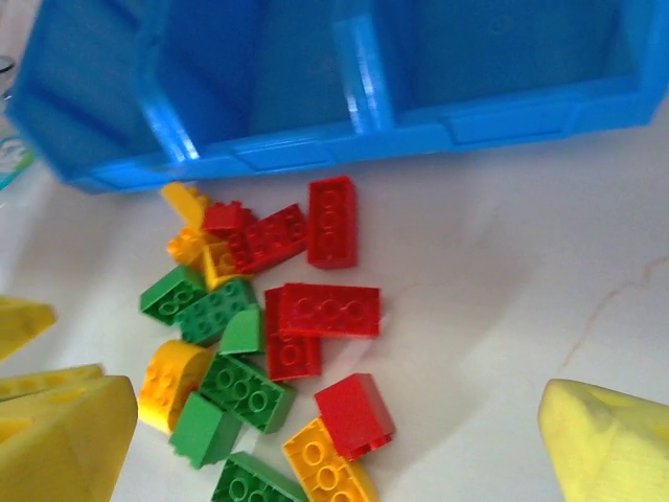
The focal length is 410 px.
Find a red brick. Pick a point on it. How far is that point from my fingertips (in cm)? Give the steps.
Where the fingertips would meet: at (338, 398), depth ≈ 9.4 cm
Red brick: at (354, 415), depth ≈ 24.2 cm
Ahead = object depth - fingertip depth = 24.2 - 9.4 = 14.8 cm
Right of the fingertips ≈ 1.2 cm
Down from the fingertips ≈ 6.3 cm
Total distance = √(ahead² + right² + down²) = √(14.8² + 1.2² + 6.3²) = 16.1 cm
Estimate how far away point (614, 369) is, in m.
0.225
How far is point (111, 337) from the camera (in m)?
0.373
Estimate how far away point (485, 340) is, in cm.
25.5
